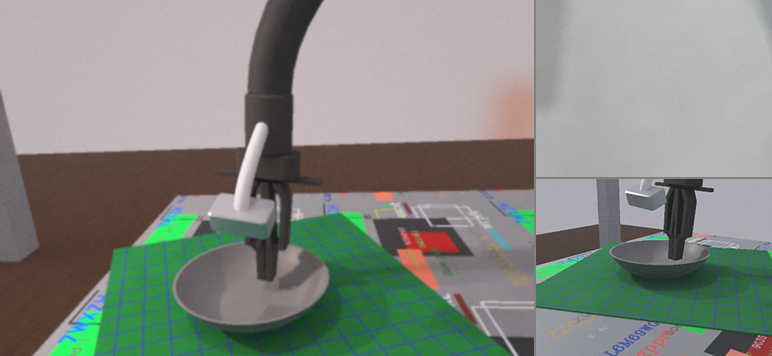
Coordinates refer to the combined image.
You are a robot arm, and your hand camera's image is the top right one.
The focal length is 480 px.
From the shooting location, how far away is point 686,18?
0.389 ft

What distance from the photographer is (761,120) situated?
0.428 ft

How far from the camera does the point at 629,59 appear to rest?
0.119 metres

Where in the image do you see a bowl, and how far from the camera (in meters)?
(619, 96), 0.122 meters

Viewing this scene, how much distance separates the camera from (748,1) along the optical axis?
12.0 cm
